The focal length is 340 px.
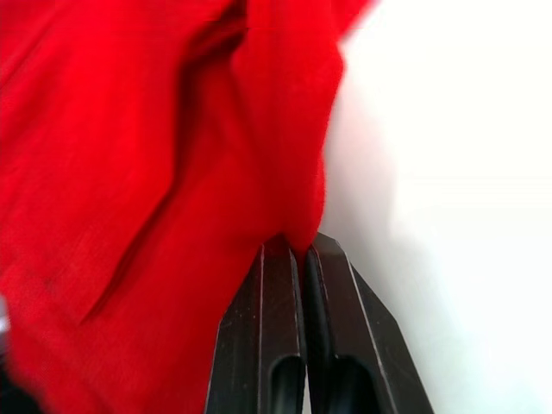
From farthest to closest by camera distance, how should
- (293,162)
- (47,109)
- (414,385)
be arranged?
1. (47,109)
2. (293,162)
3. (414,385)

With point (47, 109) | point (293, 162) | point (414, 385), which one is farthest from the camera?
point (47, 109)

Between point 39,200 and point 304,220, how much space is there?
89mm

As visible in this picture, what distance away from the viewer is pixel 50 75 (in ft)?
0.377

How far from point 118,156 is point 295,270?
6.9 cm

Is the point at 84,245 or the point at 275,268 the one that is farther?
the point at 84,245

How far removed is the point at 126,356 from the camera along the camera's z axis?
0.097 metres

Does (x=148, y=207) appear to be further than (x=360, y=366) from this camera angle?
Yes

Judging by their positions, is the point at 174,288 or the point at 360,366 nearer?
the point at 360,366

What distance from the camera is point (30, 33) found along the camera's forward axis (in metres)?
0.119

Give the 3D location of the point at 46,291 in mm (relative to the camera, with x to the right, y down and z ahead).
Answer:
(-71, 27, 104)

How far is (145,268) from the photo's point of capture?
10.2 cm

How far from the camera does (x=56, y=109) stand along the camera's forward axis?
0.115 metres

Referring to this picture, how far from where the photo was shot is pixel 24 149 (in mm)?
114

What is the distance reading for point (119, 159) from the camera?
0.343ft

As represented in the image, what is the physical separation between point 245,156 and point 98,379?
3.07 inches

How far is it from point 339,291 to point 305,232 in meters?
0.016

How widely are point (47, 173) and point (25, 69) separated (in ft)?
0.128

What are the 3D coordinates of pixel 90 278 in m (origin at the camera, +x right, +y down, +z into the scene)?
(-0.056, 0.022, 0.102)

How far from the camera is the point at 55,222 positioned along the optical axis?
4.19 inches

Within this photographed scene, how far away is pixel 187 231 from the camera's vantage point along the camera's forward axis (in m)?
0.101

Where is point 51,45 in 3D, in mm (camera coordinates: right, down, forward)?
(-77, -55, 115)
